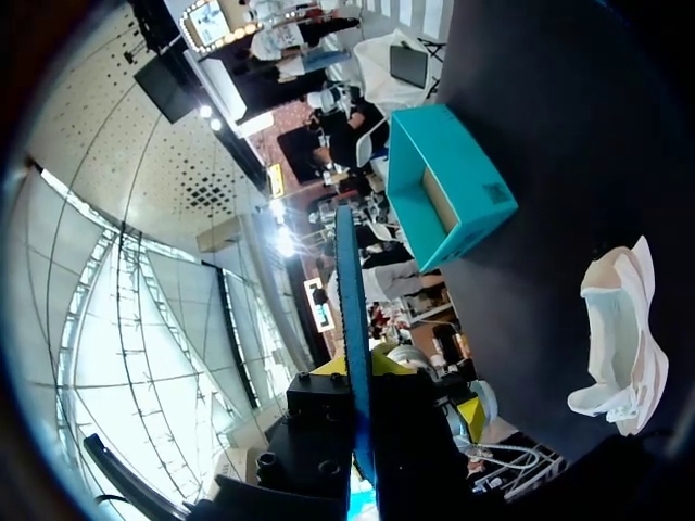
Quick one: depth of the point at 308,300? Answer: 7.066m
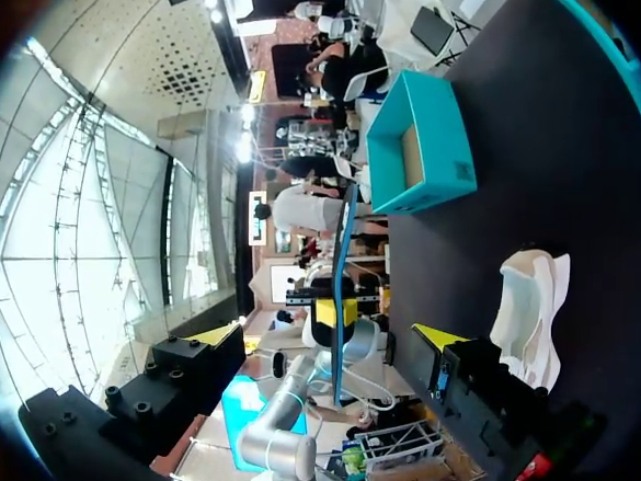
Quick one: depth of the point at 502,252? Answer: 0.339m
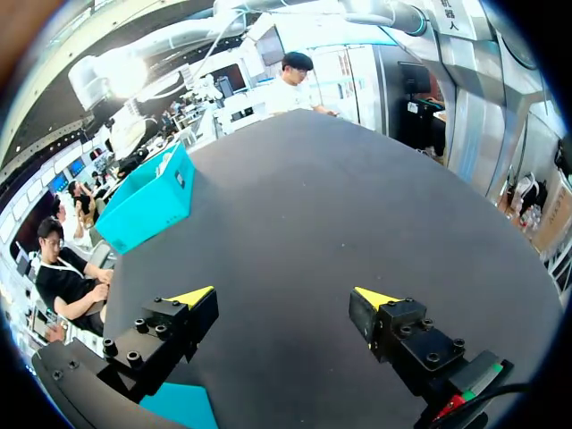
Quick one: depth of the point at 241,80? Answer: 4.429m
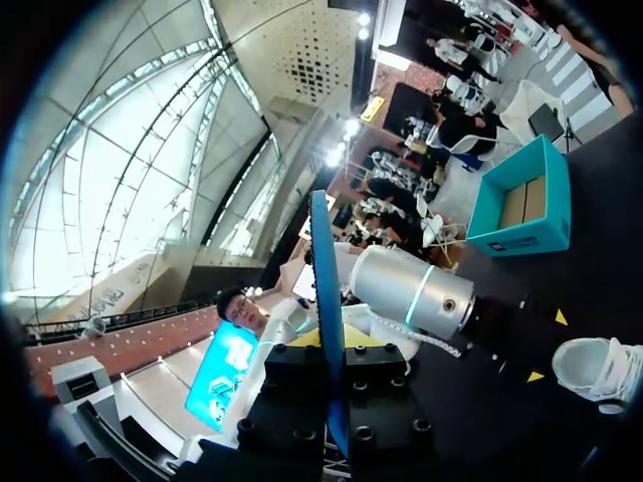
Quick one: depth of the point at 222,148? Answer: 4.231m
